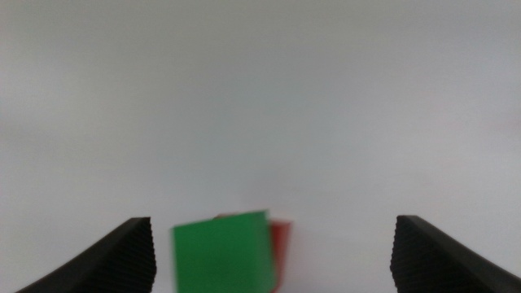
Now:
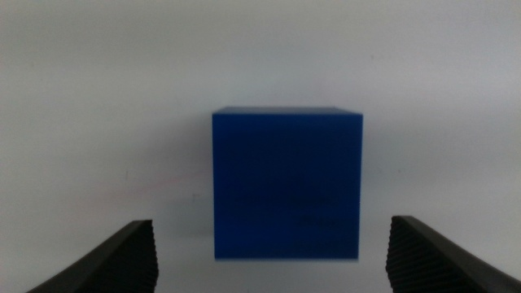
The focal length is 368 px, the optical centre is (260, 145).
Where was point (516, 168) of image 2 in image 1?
out of view
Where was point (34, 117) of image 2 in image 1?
[460, 76]
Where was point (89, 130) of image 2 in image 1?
[492, 88]
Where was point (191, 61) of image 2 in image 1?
out of view
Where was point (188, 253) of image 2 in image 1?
out of view
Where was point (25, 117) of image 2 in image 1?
[454, 75]
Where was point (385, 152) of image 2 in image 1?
out of view
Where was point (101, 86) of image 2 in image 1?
[506, 65]
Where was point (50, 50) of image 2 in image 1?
[480, 42]
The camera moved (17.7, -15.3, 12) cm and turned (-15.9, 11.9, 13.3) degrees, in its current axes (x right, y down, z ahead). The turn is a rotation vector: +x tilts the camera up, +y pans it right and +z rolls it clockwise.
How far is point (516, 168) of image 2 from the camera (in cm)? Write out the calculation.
In image 1: out of view, so can't triangulate
Depth by eye: about 17.4 cm
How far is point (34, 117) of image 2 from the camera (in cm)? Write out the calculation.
In image 1: (460, 76)
Lens distortion: small
Corrected for the turn = (460, 76) rotated by (15.9, -11.9, -13.3) degrees = (353, -65)
Parallax in x = 353 - 34 = 319 px
Pixels from centre = 353 - 260 = 93 px
Depth = (focal length * move right - pixels from centre * move ahead) / parallax = (368 * 17.7 - 93 * 12) / 319 = (6513.6 - 1116) / 319 = 5397.6 / 319 = 16.9 cm
